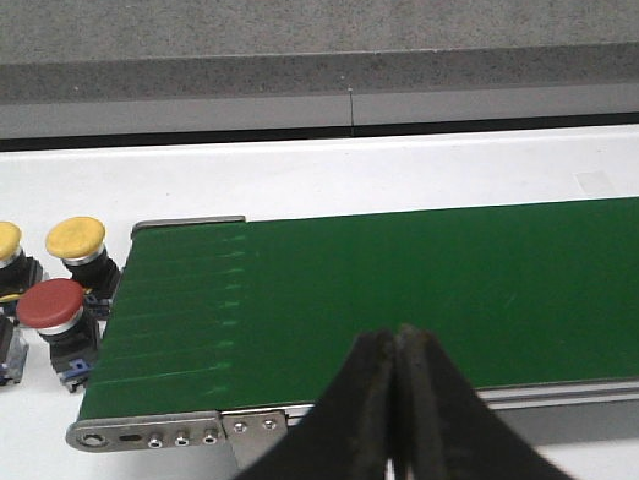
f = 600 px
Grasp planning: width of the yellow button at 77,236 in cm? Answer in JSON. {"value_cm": 3.7}
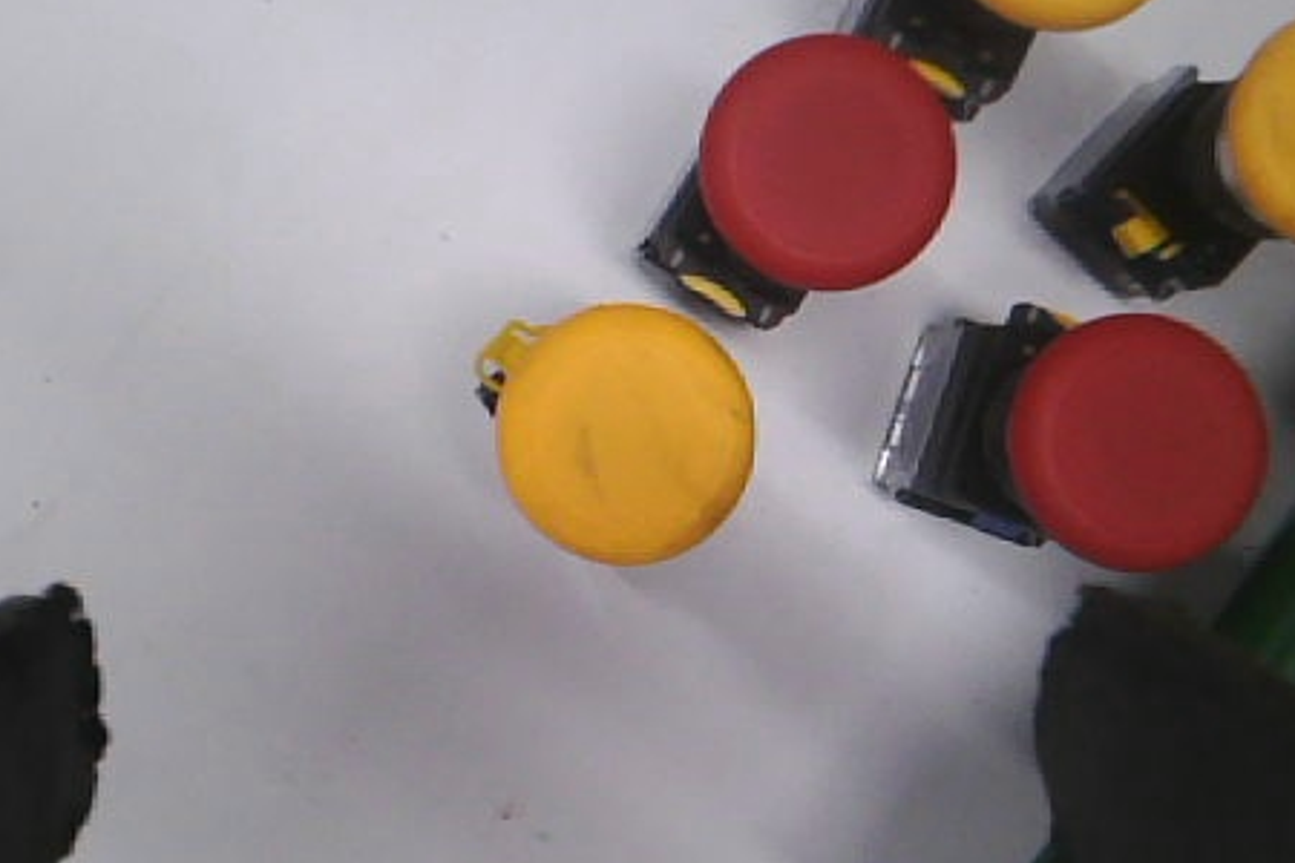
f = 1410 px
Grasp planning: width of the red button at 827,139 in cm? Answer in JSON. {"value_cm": 3.7}
